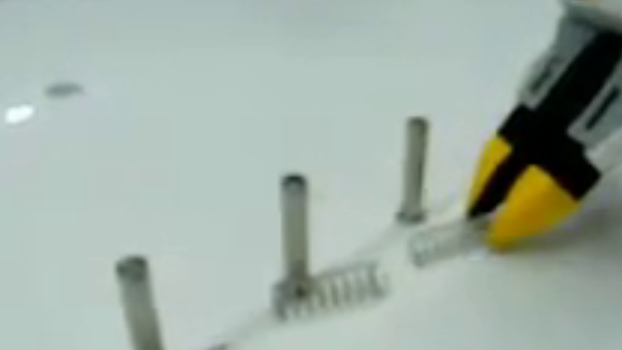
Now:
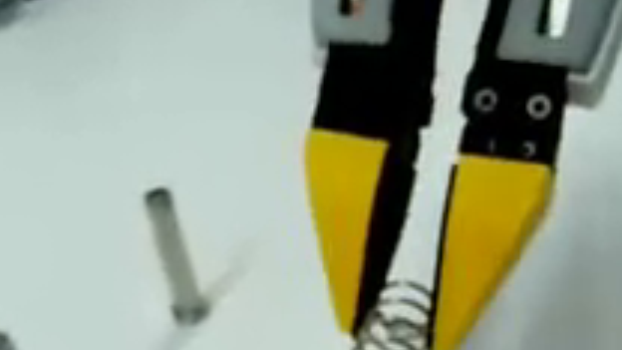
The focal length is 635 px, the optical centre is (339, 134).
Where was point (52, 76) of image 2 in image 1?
[298, 22]
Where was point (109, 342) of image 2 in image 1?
[343, 221]
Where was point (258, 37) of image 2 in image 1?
[485, 35]
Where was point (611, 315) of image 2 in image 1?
out of view
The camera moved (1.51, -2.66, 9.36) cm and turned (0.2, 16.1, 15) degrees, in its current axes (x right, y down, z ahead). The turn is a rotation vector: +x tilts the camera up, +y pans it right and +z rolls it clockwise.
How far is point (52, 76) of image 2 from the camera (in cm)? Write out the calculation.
In image 1: (298, 22)
Lens distortion: too large to triangulate
Depth by eye ≈ 63.3 cm
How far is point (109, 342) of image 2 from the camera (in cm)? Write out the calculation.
In image 1: (343, 221)
Lens distortion: too large to triangulate
Depth by eye ≈ 24.1 cm
